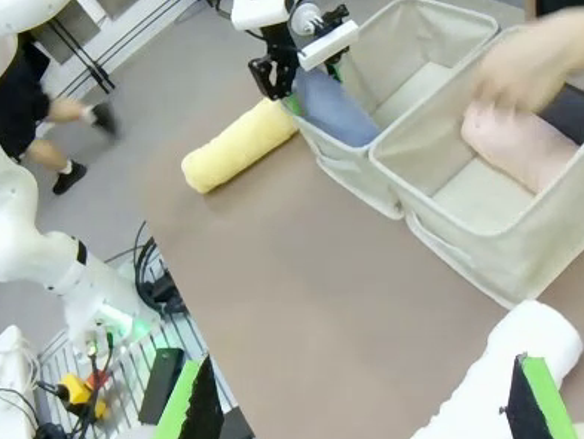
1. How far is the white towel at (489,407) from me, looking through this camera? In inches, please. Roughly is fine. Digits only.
18
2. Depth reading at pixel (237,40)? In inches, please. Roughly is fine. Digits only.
133
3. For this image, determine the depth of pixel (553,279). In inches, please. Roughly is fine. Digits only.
22
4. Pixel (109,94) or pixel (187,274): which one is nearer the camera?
pixel (187,274)
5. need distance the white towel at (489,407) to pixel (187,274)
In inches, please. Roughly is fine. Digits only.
22
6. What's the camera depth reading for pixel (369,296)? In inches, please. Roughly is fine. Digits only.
27
